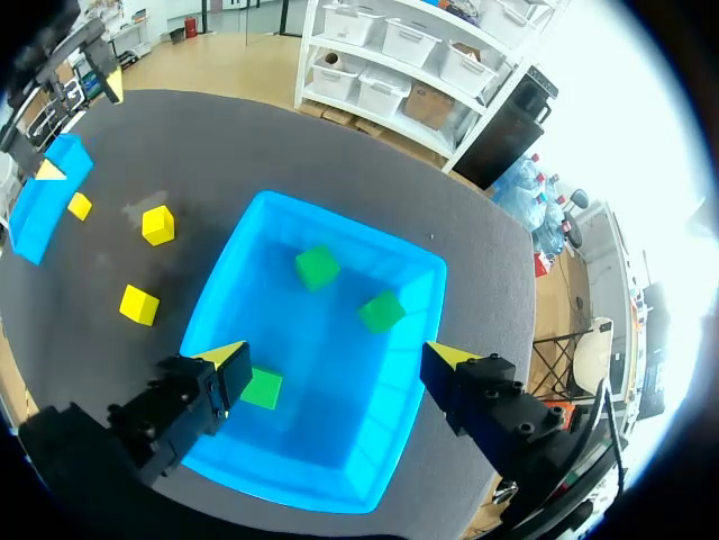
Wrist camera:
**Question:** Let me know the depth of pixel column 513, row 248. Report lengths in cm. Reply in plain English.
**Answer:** In camera coordinates, pixel column 513, row 248 has a depth of 32.2 centimeters.

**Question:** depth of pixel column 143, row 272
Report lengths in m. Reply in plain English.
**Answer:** From the viewpoint of this photo, pixel column 143, row 272 is 0.196 meters away.

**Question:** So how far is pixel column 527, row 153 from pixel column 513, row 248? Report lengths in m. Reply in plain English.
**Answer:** The distance of pixel column 527, row 153 from pixel column 513, row 248 is about 1.253 meters.

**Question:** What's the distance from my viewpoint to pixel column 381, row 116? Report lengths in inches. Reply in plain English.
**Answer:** Pixel column 381, row 116 has a depth from the camera of 49.1 inches.

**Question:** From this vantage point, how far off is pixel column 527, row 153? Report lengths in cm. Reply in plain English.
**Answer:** The camera sees pixel column 527, row 153 at a depth of 101.2 centimeters.

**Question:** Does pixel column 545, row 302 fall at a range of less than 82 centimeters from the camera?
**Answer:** no

